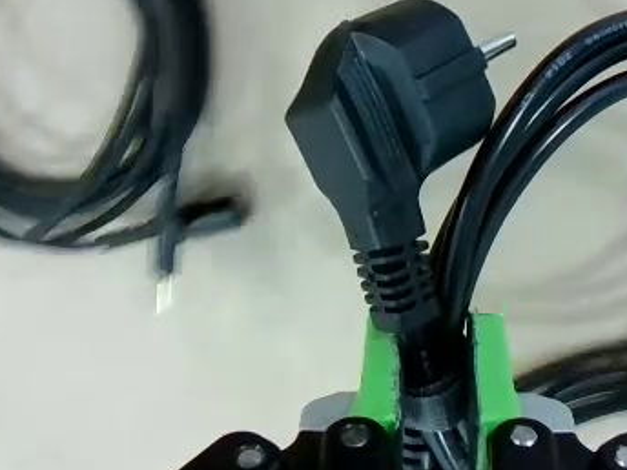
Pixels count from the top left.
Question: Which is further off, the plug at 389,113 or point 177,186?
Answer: point 177,186

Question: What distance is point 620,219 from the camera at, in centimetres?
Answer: about 23.1 centimetres

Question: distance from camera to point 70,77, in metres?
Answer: about 0.237 metres

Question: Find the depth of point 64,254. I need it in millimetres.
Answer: about 263 millimetres

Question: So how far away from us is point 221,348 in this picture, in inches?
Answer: about 10.6 inches

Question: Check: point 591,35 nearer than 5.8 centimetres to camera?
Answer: no

